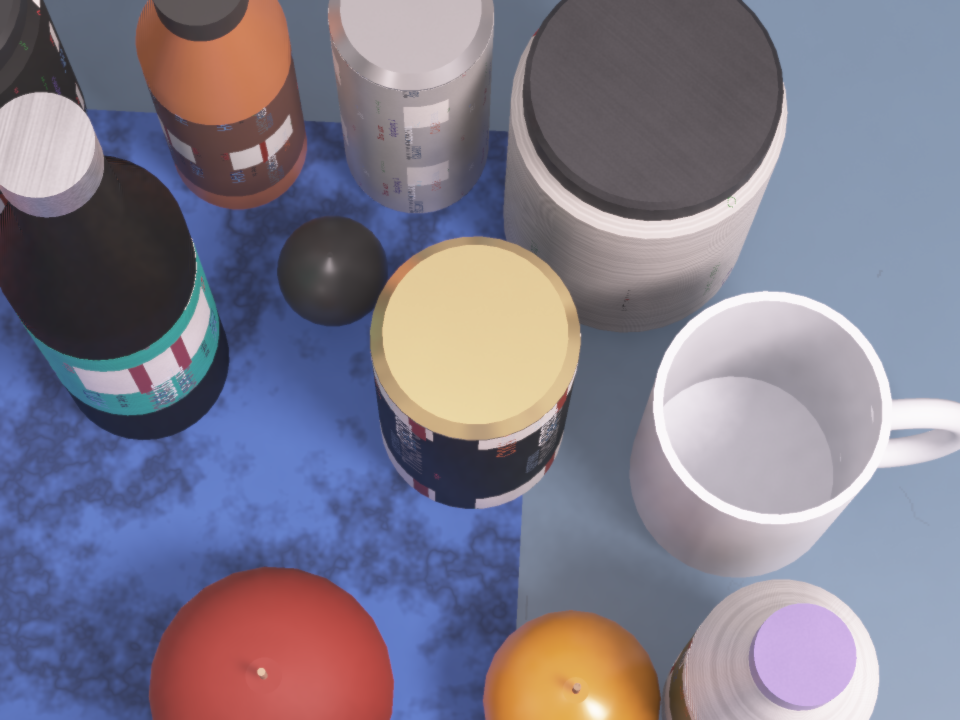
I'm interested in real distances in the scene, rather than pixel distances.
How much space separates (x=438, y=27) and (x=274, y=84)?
0.064 metres

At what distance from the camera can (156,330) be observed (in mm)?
732

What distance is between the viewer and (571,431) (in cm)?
85.5

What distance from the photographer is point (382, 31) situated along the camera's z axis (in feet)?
2.454

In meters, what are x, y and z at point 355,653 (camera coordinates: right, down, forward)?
(-0.040, 0.095, 0.768)

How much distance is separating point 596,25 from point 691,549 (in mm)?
189

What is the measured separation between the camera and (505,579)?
84.0 centimetres

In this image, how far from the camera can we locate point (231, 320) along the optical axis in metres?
0.862

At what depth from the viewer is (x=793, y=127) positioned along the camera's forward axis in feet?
2.905

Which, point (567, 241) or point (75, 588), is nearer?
point (567, 241)

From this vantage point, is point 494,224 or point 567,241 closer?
point 567,241

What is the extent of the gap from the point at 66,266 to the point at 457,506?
20.6 centimetres

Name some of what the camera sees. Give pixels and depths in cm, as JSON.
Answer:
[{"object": "ball", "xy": [332, 271], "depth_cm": 82.7}, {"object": "bottle", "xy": [775, 659], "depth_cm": 68.7}]

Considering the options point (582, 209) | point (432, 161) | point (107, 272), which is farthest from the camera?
point (432, 161)

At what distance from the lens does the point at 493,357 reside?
2.408ft

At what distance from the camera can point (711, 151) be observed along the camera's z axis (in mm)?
733

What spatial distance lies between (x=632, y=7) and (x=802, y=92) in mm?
162

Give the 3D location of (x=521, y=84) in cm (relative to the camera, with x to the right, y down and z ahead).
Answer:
(1.3, -8.8, 75.6)
